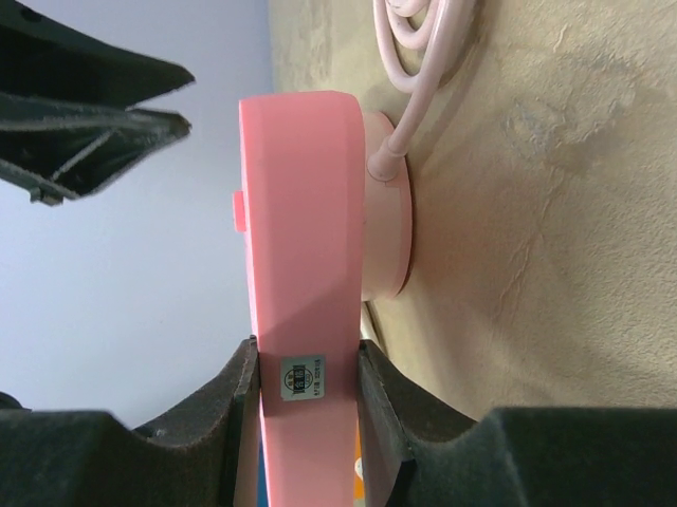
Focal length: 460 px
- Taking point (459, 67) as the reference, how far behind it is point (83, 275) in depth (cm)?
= 54.6
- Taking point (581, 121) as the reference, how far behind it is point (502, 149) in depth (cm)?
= 3.0
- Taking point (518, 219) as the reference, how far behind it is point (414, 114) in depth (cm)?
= 3.5
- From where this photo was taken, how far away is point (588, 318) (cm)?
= 10.8
